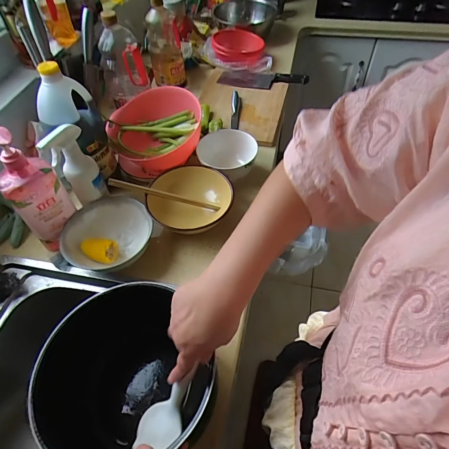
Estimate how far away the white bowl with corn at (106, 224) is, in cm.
66.3
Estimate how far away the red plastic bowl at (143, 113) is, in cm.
80.2
